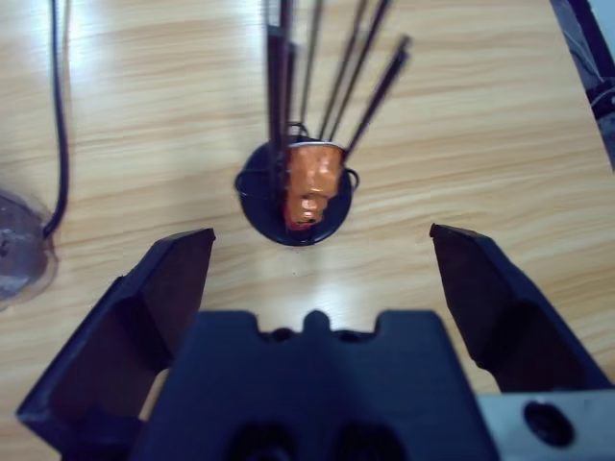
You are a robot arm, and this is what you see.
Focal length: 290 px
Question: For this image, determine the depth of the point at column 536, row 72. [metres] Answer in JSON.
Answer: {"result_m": 0.348}

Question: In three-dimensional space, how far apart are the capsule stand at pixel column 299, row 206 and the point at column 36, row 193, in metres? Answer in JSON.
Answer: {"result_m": 0.245}

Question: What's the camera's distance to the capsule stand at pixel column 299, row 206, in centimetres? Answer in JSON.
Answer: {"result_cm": 18.9}

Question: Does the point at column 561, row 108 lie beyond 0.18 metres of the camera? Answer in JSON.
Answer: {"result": true}

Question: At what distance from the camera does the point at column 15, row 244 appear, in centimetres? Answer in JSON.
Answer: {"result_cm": 20.7}

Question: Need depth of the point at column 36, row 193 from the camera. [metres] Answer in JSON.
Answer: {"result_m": 0.247}

